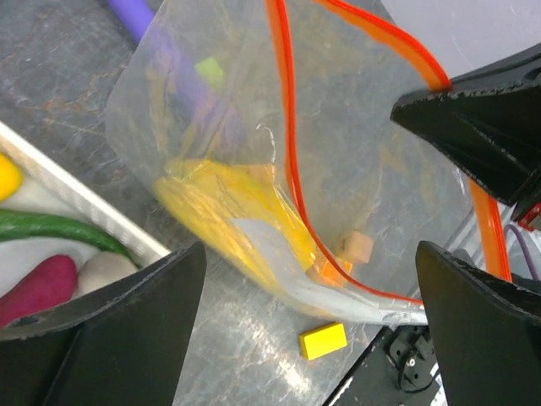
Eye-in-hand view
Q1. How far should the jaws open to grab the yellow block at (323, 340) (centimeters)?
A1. Approximately 2.9 cm.

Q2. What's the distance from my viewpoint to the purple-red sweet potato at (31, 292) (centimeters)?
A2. Maybe 26.5 cm.

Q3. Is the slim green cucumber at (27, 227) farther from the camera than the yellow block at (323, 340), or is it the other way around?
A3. Farther: the yellow block

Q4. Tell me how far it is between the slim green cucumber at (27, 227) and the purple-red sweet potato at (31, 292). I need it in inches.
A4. Approximately 2.1 in.

